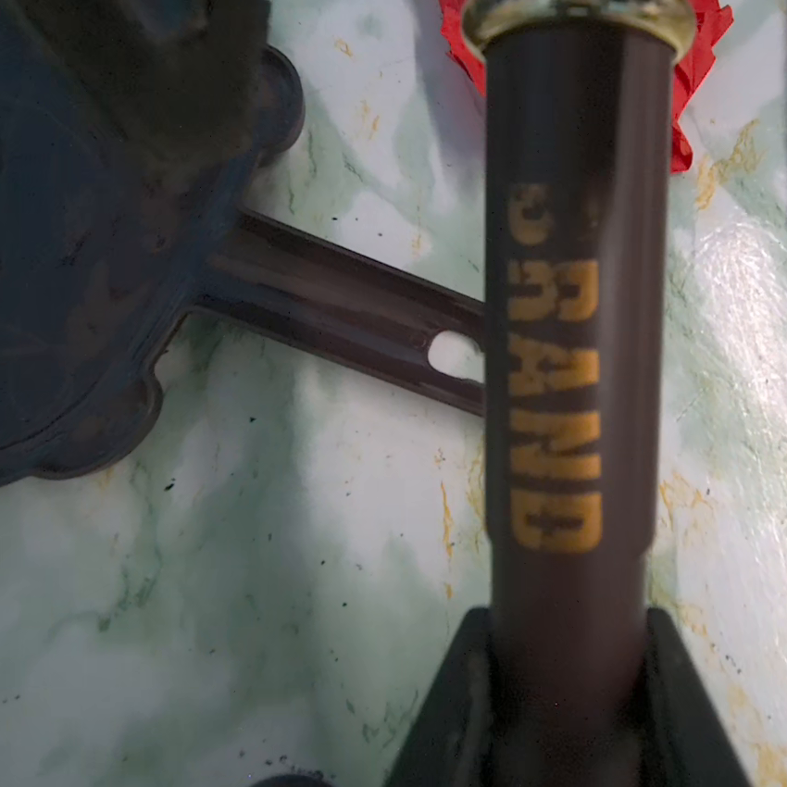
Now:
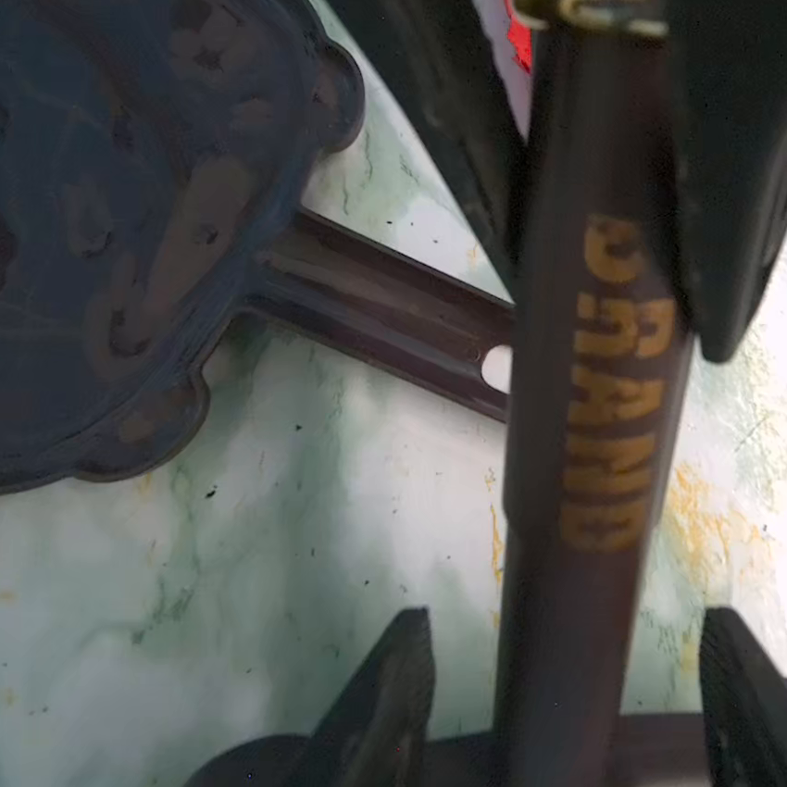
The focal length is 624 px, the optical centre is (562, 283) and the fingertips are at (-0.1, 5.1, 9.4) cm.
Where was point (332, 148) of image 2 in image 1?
[274, 149]
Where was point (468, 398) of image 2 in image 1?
[416, 384]
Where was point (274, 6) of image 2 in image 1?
[215, 14]
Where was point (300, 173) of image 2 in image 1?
[243, 175]
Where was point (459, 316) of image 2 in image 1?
[405, 306]
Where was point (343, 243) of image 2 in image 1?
[290, 242]
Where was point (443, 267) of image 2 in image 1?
[387, 259]
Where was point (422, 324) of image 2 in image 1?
[369, 315]
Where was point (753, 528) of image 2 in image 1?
[696, 492]
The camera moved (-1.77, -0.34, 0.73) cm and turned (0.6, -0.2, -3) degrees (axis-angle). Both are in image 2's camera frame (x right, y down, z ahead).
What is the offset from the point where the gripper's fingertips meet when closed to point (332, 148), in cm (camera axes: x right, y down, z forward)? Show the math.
In image 1: (274, 149)
Lens distortion: small
With the camera's turn undone = (274, 149) rotated by (-0.6, 0.2, 3) degrees = (285, 141)
Parallax in x = 285 - 332 = -47 px
Pixels from centre = 285 - 562 = -277 px
Depth = (focal length · move right - pixels from centre · move ahead) / parallax = (624 · (-1.77) - (-277) · 0.73) / (-47) = (-1104.48 - (-202.21)) / (-47) = -902.27 / (-47) = 19.2 cm
Right of the camera ≈ -7.1 cm
Down from the camera ≈ -3.9 cm
Offset = (right, down, depth) - fingertips = (-7.1, -3.9, 19.2) - (-0.1, 5.1, 9.4) = (-7.0, -9.0, 9.8) cm
Would the fingertips close on that exact spot? no
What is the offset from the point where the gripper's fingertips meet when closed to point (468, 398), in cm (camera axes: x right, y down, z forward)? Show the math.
In image 1: (416, 384)
Lens distortion: small
With the camera's turn undone = (416, 384) rotated by (-0.6, 0.2, 3) degrees = (413, 383)
Parallax in x = 413 - 468 = -55 px
Pixels from centre = 413 - 562 = -149 px
Depth = (focal length · move right - pixels from centre · move ahead) / parallax = (624 · (-1.77) - (-149) · 0.73) / (-55) = (-1104.48 - (-108.77)) / (-55) = -995.71 / (-55) = 18.1 cm
Right of the camera ≈ -2.7 cm
Down from the camera ≈ 3.1 cm
Offset = (right, down, depth) - fingertips = (-2.7, 3.1, 18.1) - (-0.1, 5.1, 9.4) = (-2.6, -2.0, 8.7) cm
Would the fingertips close on that exact spot? no
